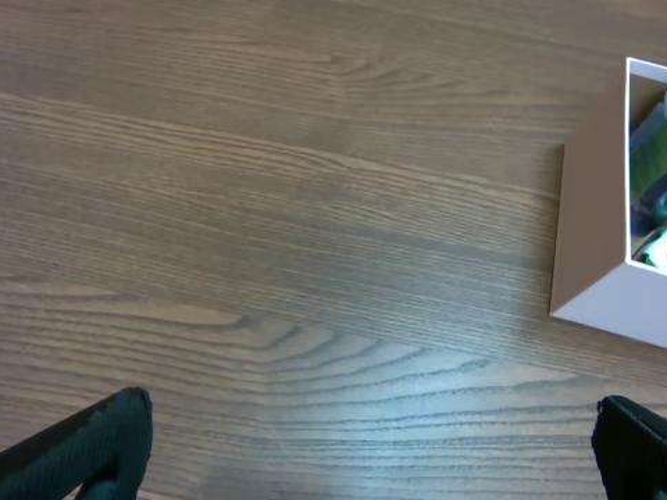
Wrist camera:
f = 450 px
In the depth comparison of point x=393, y=109 and point x=79, y=299, the closer one is point x=79, y=299.
Judging by eye, point x=175, y=317 is 13 inches from the camera.
Point x=243, y=327 is at a depth of 13 inches.
The actual distance between point x=243, y=327 and point x=127, y=243 is close to 5 inches.
The z-distance from the camera to point x=168, y=292 is 14 inches.
